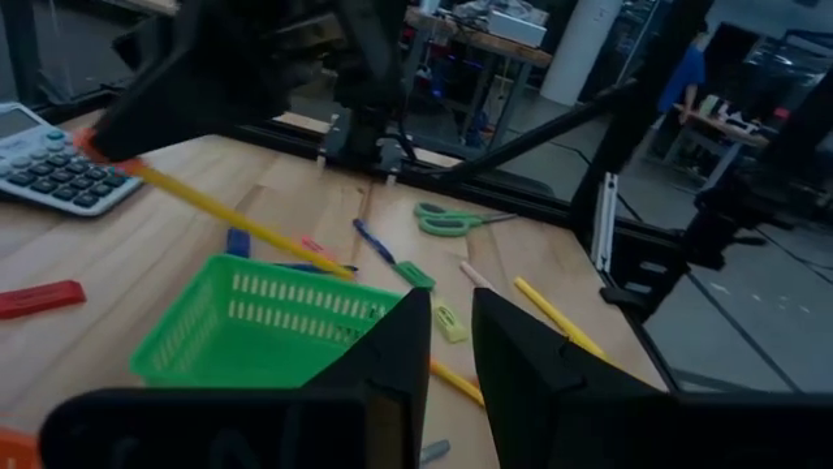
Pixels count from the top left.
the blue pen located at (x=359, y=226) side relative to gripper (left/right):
left
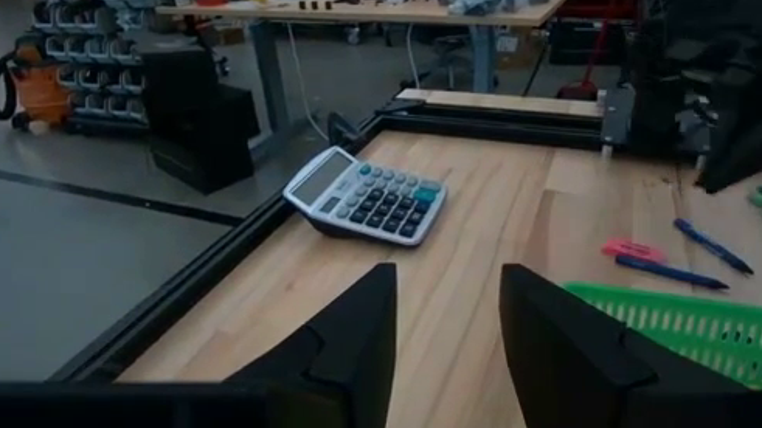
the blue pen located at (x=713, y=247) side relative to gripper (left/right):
right
